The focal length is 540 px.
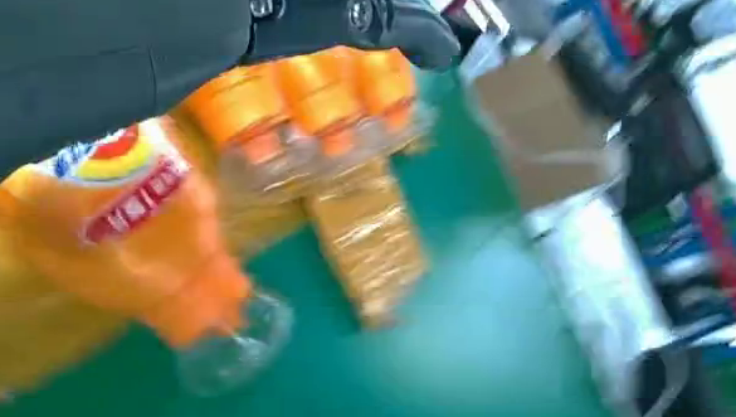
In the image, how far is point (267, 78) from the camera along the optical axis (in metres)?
0.31

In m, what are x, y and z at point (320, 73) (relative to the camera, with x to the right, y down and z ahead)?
(-0.031, -0.086, 0.337)

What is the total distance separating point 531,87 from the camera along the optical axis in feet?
2.31

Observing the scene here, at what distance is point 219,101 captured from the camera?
0.942 ft

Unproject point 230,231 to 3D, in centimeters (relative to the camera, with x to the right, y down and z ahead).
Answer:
(-8.6, 1.4, 33.1)

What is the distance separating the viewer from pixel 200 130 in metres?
0.32

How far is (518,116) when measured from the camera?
0.71 m

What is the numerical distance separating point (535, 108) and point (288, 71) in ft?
1.51

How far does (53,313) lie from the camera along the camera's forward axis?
0.23m

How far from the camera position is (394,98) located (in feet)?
1.36

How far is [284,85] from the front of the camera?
33.2 cm

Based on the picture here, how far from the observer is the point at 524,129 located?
0.71 metres

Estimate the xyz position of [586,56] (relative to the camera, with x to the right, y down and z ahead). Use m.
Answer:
(0.269, -0.190, 0.684)
